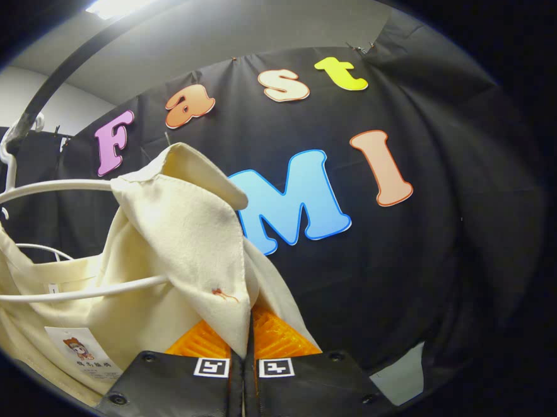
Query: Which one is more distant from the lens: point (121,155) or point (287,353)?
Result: Point (121,155)
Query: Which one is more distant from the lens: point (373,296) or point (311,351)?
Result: Point (373,296)
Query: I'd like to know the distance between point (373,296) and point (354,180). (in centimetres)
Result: 45.7 centimeters
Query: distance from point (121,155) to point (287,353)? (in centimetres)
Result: 94.1 centimeters
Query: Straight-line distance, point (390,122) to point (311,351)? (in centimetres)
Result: 85.9 centimeters
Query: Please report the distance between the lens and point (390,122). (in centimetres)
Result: 64.5 centimeters
